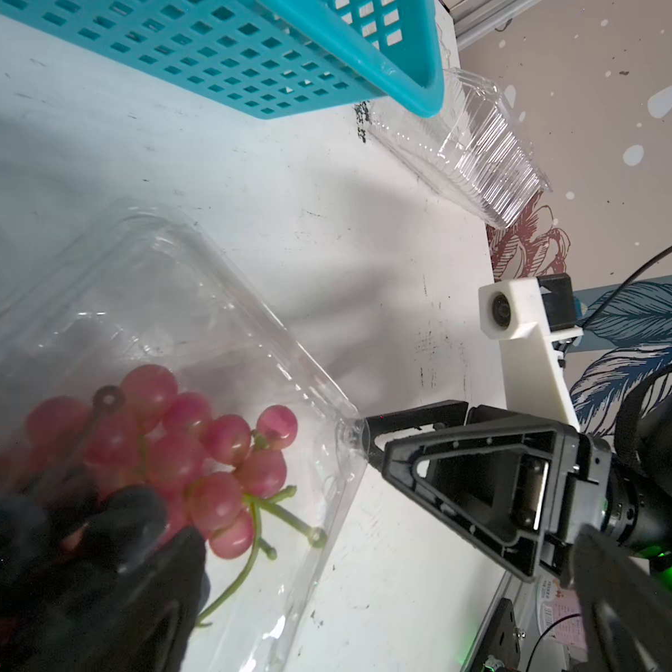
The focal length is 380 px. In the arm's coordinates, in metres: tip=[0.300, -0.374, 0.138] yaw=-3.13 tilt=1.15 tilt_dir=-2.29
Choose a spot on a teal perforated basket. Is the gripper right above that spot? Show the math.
Teal perforated basket: at (273, 57)
Going straight down, the gripper lands at: (150, 503)
Error right in the image ≈ -0.012 m, after correcting for the viewing angle (in raw pixels, the point is right of the landing spot)
Error up in the image ≈ 0.168 m
Image right, in the arm's axes = (cos(yaw), sin(yaw)) = (cos(-3.13), sin(-3.13)) = (-1.000, -0.012)
Image up, in the arm's axes = (-sin(yaw), cos(yaw)) = (0.012, -1.000)
Move = error right × image right + error up × image up = -0.012 × (-1.000, -0.012) + 0.168 × (0.012, -1.000) = (0.014, -0.168) m
Goal = tip + move = (0.300, -0.374) + (0.014, -0.168) = (0.314, -0.542) m
Distance to move = √(0.014² + (-0.168)²) = 0.169 m
Lined up (within 0.02 m)? 0.169 ≥ 0.02, so no
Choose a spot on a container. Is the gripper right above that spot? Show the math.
Container: at (139, 297)
Going straight down, the gripper lands at: (150, 503)
Error right in the image ≈ -0.019 m
Error up in the image ≈ 0.080 m
Image right, in the arm's axes = (cos(yaw), sin(yaw)) = (cos(-3.13), sin(-3.13)) = (-1.000, -0.012)
Image up, in the arm's axes = (-sin(yaw), cos(yaw)) = (0.012, -1.000)
Move = error right × image right + error up × image up = -0.019 × (-1.000, -0.012) + 0.080 × (0.012, -1.000) = (0.020, -0.080) m
Goal = tip + move = (0.300, -0.374) + (0.020, -0.080) = (0.320, -0.454) m
Distance to move = √(0.020² + (-0.080)²) = 0.082 m
Lined up (within 0.02 m)? 0.082 ≥ 0.02, so no
